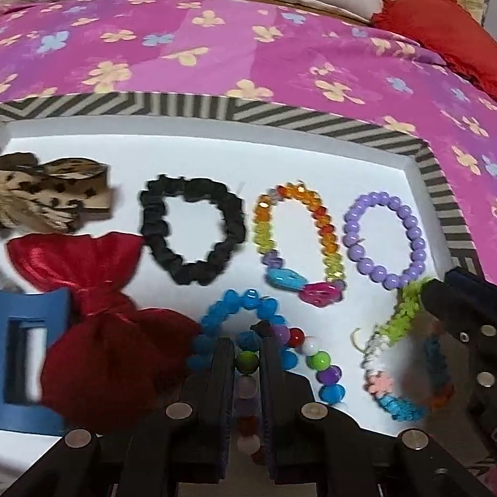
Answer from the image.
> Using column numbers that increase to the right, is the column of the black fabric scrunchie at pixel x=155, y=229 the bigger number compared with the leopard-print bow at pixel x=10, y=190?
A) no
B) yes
B)
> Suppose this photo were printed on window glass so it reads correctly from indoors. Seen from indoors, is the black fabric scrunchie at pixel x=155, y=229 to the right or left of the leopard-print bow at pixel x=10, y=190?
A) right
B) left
A)
